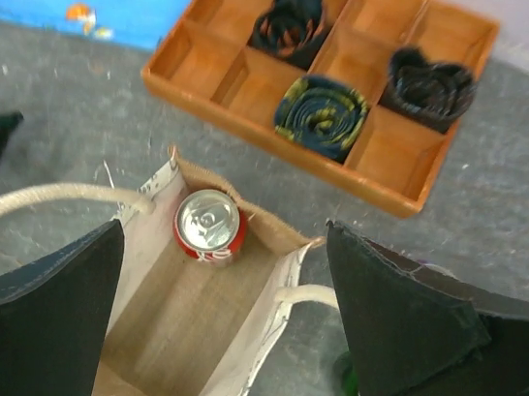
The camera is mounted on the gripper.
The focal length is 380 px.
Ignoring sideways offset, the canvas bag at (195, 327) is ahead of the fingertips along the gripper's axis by 6.0 cm.
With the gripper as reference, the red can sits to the left.
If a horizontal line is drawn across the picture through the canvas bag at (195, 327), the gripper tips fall above it.
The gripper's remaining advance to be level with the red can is 9.7 cm.
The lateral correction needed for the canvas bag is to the left.
